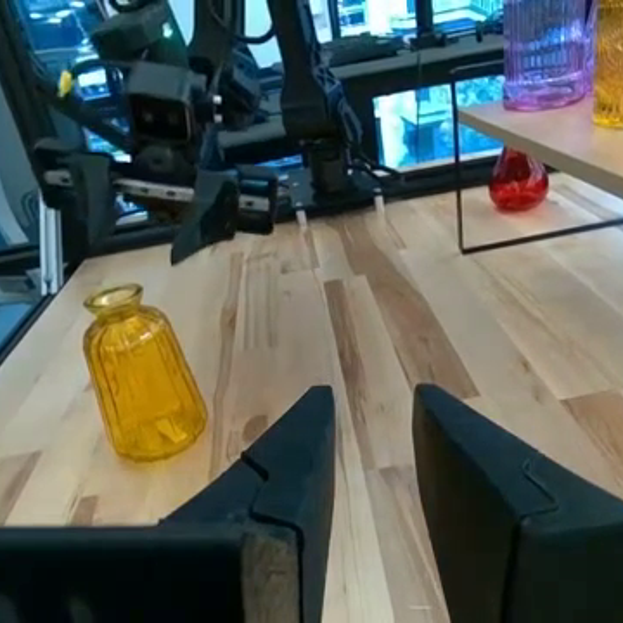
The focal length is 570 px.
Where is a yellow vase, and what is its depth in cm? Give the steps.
Pixel: (146, 388)
Edges: (112, 289), (168, 455)
Size in the image = √((168 - 112)² + (455 - 289)²) = 175 px
True size ≈ 11.4 cm
Depth = focal length × true size / size in the image = 570 × 11.4 / 175 = 37.1 cm
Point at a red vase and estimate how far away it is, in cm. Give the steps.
Pixel: (520, 179)
Edges: (491, 175), (546, 193)
Size in the image = √((546 - 491)² + (193 - 175)²) = 58 px
True size ≈ 6.7 cm
Depth = focal length × true size / size in the image = 570 × 6.7 / 58 = 65.8 cm
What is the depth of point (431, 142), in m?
1.10
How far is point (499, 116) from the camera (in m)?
0.46
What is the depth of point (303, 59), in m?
0.67
